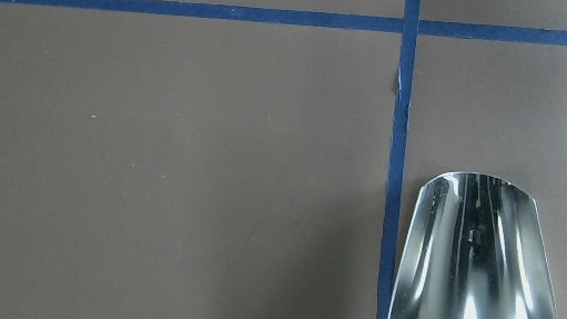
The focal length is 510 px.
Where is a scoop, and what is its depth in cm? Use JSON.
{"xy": [471, 289], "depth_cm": 31.2}
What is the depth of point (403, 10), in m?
0.35
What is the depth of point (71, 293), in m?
0.35
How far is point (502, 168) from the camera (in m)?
0.34
